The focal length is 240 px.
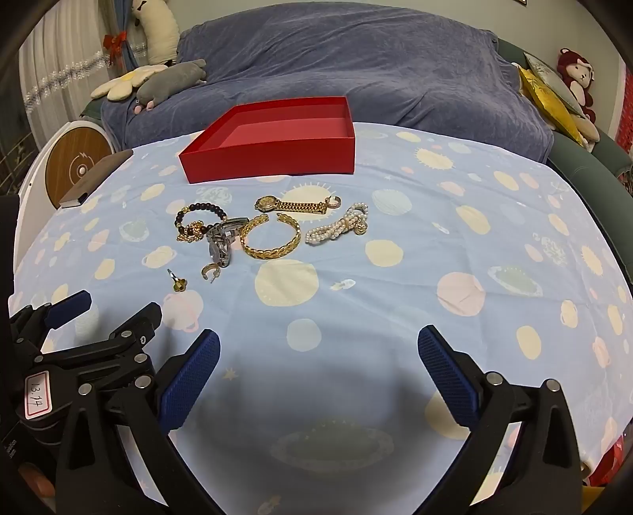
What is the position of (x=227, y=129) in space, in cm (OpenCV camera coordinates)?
(-17.8, -25.4, 41.4)

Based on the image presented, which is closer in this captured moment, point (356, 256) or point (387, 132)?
point (356, 256)

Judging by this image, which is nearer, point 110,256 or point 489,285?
point 489,285

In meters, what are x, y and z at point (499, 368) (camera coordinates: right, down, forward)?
(0.141, 0.086, 0.134)

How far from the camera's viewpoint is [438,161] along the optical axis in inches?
13.03

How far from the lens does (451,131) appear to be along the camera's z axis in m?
0.72

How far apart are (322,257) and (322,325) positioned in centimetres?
6.5

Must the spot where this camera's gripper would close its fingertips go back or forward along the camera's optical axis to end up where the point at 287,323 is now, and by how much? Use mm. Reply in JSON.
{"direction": "forward", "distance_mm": 44}

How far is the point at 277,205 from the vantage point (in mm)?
259

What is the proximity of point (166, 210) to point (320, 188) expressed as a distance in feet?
0.67

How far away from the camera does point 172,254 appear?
0.22 metres

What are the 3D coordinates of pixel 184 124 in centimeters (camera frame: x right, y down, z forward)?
(-57.2, -57.7, 82.9)

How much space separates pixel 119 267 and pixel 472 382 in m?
0.32

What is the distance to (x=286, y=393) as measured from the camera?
0.459 feet

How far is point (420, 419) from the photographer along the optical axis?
0.400ft

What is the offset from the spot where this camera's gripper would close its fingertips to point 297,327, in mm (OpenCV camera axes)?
(-15, 14, 41)

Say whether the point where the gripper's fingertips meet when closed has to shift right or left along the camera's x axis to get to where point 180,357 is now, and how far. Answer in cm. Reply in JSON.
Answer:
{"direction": "left", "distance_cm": 5.5}

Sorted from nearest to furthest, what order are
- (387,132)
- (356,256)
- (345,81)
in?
(356,256) → (387,132) → (345,81)

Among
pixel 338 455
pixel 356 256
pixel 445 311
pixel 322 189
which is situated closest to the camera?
pixel 338 455

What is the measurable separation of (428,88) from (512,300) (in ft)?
3.14

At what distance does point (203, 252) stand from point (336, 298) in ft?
0.45

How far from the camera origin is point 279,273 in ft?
0.66

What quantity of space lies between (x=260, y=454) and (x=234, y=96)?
1.06 m

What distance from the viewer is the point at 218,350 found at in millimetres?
109

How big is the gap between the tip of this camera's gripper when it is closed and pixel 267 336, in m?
0.06

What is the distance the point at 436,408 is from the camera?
125 millimetres
